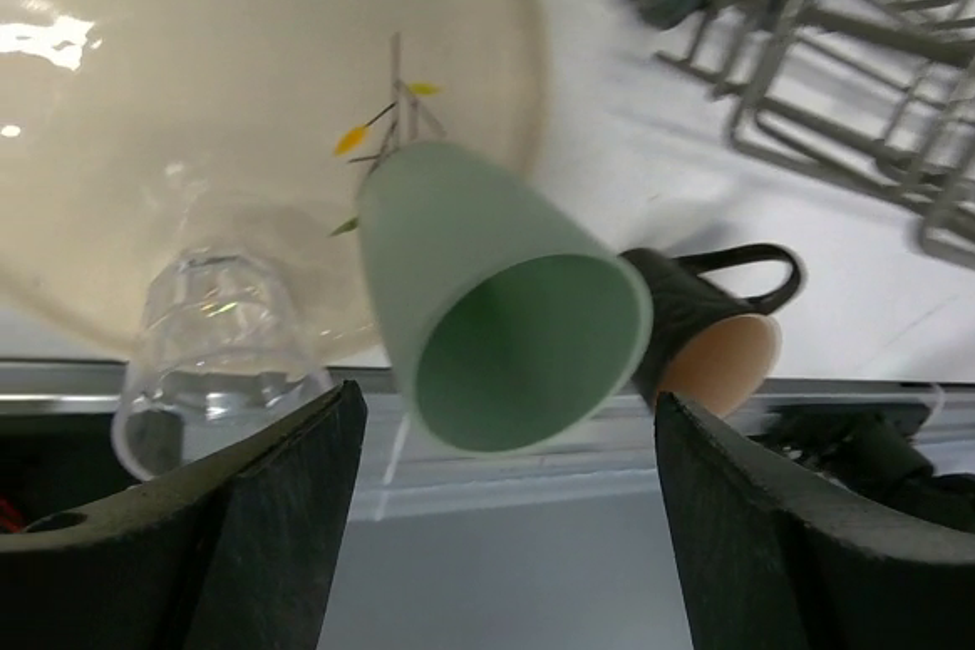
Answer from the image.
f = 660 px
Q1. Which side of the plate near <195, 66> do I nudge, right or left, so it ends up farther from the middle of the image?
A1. right

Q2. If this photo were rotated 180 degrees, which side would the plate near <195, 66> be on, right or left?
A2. right

